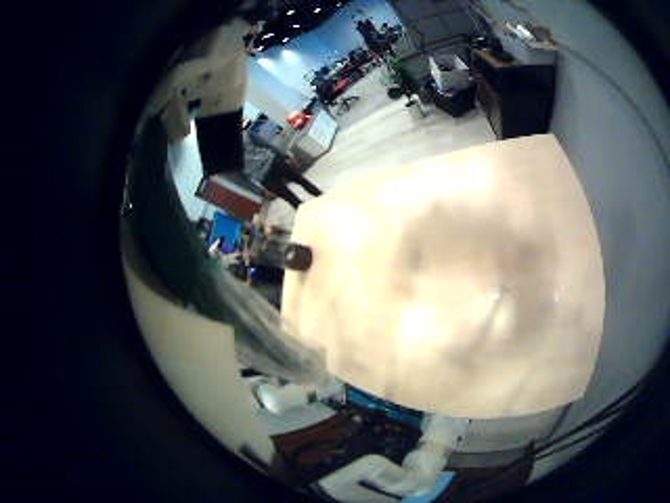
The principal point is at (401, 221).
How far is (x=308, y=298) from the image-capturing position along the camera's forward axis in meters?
0.546

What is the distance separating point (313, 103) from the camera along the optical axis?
260.2 cm

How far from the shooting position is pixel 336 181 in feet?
6.576

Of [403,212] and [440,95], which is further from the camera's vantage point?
[440,95]

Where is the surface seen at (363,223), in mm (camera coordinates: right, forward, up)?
(-135, 533, -6)

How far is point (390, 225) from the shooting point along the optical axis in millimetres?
476

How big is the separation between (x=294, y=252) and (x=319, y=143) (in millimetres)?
2430

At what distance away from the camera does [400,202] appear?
0.486 metres

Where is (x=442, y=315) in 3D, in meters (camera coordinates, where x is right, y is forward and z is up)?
(0.094, 0.324, -0.217)

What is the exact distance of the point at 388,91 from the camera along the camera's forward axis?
4.179ft

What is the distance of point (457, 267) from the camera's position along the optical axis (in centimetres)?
34.8

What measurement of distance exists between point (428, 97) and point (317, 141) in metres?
1.845

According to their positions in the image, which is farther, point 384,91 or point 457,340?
point 384,91

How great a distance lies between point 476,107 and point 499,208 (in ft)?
5.479

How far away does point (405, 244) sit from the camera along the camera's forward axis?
432 mm

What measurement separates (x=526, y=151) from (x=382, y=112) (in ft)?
8.041

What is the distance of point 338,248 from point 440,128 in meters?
1.551

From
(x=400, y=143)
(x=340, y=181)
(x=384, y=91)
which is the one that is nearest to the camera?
(x=400, y=143)

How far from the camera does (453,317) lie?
12.26 inches

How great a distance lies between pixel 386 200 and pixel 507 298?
17.30 inches

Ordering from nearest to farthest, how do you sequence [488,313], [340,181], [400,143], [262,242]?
[488,313] < [262,242] < [400,143] < [340,181]

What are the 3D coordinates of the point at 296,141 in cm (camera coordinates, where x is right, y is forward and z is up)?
(-180.1, 216.1, 136.0)

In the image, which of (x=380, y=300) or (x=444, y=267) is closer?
(x=444, y=267)
